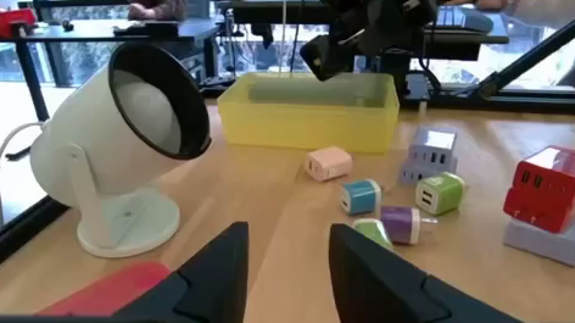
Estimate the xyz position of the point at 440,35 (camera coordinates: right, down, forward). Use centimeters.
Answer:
(39.0, -32.2, 105.8)

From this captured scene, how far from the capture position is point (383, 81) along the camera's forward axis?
2.178 feet

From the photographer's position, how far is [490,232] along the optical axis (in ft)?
1.335

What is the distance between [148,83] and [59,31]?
221.9 cm

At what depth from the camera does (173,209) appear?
16.66 inches

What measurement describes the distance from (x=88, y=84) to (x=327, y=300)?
260 mm

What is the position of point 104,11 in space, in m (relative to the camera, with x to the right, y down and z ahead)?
(-1.513, -1.237, 3.138)

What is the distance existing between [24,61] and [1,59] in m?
1.331

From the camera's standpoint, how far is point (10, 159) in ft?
8.237

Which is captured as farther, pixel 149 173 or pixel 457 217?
pixel 457 217

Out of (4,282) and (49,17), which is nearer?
(4,282)

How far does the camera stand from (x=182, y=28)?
2046 millimetres

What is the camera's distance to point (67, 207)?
0.436 metres

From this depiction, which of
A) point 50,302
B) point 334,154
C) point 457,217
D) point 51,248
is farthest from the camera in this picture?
point 334,154

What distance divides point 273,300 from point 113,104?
0.198 meters

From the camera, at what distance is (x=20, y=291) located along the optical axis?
0.319 m

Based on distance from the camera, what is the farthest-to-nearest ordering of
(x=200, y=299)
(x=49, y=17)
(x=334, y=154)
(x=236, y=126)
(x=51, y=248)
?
(x=49, y=17) → (x=236, y=126) → (x=334, y=154) → (x=51, y=248) → (x=200, y=299)

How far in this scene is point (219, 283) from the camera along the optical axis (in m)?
0.069

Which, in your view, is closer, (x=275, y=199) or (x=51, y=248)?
(x=51, y=248)

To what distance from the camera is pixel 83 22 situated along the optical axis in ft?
7.661

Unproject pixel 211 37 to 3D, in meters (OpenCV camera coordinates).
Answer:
(-0.439, -0.710, 2.240)

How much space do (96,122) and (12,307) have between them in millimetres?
173

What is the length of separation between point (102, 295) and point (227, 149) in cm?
36.3
